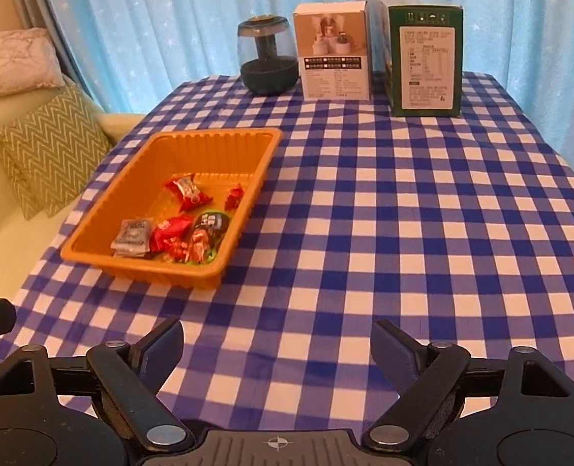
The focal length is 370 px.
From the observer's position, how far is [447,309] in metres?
0.35

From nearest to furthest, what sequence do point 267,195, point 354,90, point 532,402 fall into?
point 532,402, point 267,195, point 354,90

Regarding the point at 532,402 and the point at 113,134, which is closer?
the point at 532,402

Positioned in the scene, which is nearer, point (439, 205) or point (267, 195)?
point (439, 205)

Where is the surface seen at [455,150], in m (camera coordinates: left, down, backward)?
(-0.261, -0.128, -0.539)

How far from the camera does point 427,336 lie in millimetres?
333

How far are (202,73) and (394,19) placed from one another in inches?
32.95

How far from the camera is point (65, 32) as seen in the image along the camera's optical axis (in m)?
1.22

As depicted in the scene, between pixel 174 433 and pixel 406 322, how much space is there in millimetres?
326

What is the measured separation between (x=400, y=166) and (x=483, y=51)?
1.659 feet

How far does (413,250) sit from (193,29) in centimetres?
104.2

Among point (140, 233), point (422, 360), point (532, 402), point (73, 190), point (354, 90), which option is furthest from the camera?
point (73, 190)

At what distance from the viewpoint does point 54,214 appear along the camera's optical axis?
1.17 metres

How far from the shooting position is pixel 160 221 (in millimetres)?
513

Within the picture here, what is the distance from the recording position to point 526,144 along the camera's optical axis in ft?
1.73

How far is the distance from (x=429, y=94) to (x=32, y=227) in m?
1.29

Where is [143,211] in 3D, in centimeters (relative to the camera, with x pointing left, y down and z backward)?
(20.8, -3.2, -52.4)

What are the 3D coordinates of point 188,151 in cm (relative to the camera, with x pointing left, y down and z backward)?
(15.2, -12.7, -56.7)

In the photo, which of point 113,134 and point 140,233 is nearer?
point 140,233

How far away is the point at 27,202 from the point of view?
116.0cm

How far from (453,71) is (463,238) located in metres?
0.33

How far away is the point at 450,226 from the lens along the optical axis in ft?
1.42

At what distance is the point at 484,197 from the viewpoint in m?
0.46
